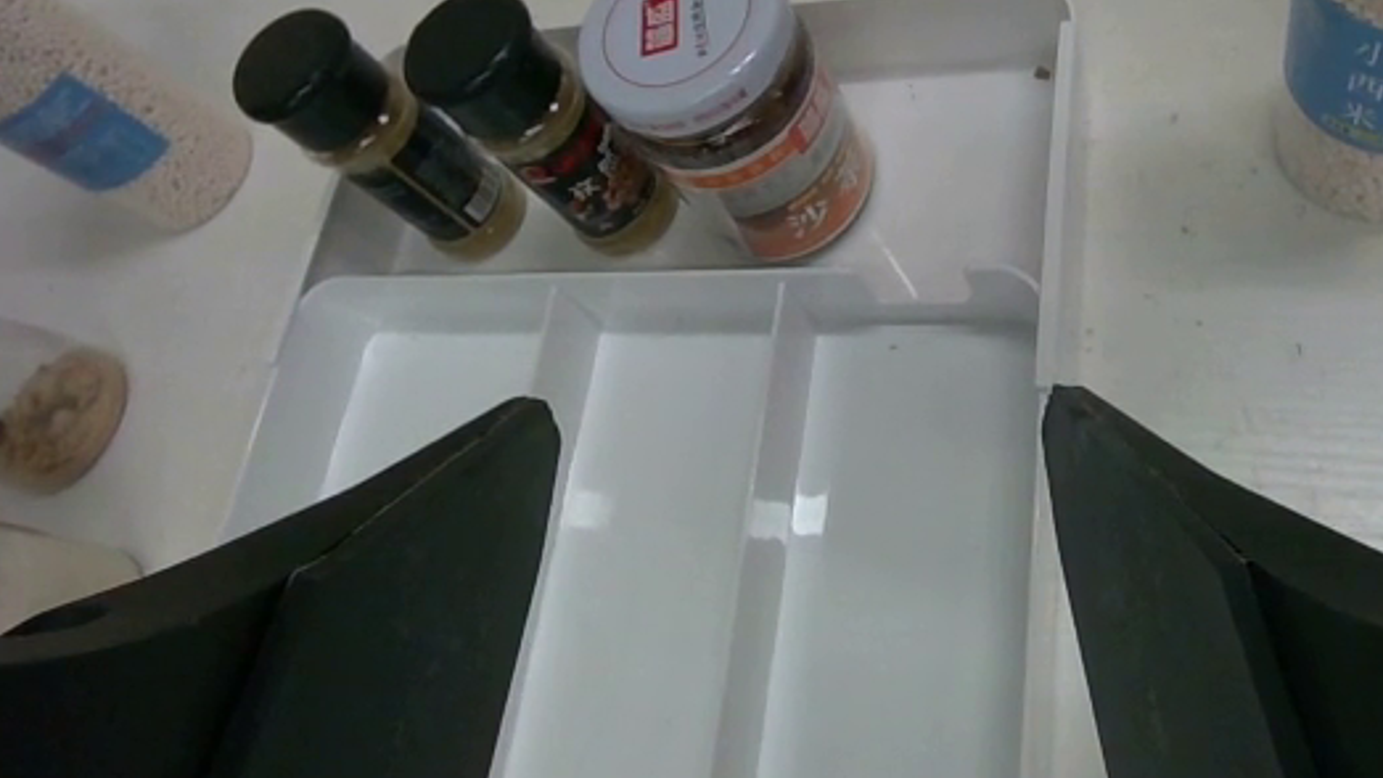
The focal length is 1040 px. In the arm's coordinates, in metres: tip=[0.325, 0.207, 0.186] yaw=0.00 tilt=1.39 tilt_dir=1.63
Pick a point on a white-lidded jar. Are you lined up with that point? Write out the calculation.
White-lidded jar: at (725, 88)
Going straight down, the gripper lands at: (1005, 625)
Gap right in the image ~ -0.044 m
Gap up in the image ~ 0.122 m
Image right, in the arm's axes = (cos(yaw), sin(yaw)) = (cos(0.00), sin(0.00)) = (1.000, 0.000)
Image up, in the arm's axes = (-sin(yaw), cos(yaw)) = (0.000, 1.000)
Move = gap right * image right + gap up * image up = -0.044 * (1.000, 0.000) + 0.122 * (0.000, 1.000) = (-0.044, 0.122) m
New position = tip + move = (0.325, 0.207) + (-0.044, 0.122) = (0.281, 0.329) m
Length of the move = sqrt((-0.044)**2 + 0.122**2) = 0.130 m
Lined up (within 0.02 m)? 0.130 >= 0.02, so no
